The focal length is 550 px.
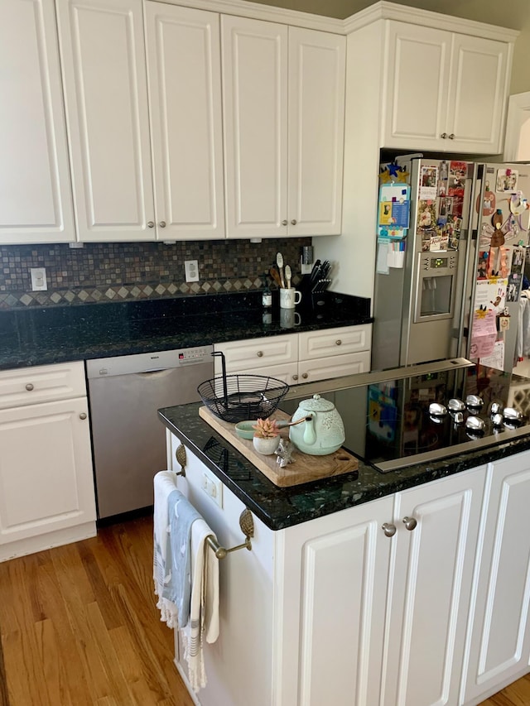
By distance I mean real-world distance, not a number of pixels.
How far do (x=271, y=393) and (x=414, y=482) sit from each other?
62 cm

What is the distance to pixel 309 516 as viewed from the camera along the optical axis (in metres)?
1.15

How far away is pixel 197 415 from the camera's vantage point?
1.69 meters

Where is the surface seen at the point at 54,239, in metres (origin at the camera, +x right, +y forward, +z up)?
(-0.97, 2.53, 0.52)

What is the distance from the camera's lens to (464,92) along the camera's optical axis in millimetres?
3109

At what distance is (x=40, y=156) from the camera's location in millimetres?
2441

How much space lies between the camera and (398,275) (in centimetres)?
300

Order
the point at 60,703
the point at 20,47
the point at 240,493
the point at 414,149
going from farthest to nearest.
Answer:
the point at 414,149
the point at 20,47
the point at 60,703
the point at 240,493

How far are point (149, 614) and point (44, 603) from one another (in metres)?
0.44

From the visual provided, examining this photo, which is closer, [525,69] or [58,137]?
[58,137]

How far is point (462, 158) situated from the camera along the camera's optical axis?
3.47 m

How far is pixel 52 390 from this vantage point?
2393mm

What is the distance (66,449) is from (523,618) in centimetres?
190

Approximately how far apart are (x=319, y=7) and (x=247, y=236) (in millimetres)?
1566

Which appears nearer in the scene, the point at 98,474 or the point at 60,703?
the point at 60,703

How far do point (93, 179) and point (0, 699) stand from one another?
6.82 feet

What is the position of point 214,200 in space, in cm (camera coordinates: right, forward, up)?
(-26, 286, 79)

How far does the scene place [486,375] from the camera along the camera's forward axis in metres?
2.03

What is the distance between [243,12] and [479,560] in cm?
265

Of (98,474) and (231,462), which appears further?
(98,474)

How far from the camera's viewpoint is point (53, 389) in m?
2.39

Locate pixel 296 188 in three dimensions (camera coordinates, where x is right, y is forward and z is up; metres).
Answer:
(0.18, 3.09, 0.92)

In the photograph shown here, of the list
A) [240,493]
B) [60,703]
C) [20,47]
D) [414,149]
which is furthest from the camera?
[414,149]
